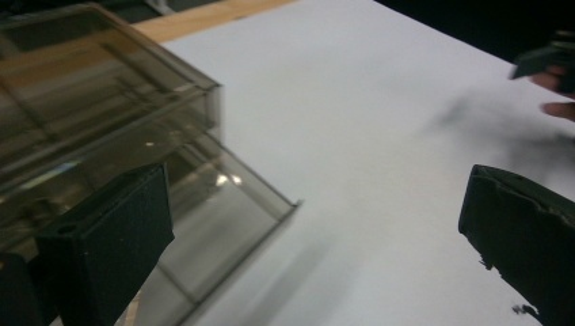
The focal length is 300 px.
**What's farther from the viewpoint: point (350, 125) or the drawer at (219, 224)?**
point (350, 125)

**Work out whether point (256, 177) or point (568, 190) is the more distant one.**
point (568, 190)

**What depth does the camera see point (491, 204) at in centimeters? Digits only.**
7.3

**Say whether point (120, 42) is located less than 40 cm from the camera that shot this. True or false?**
True.

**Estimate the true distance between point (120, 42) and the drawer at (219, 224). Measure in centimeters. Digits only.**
15.0

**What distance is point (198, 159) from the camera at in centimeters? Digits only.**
23.3

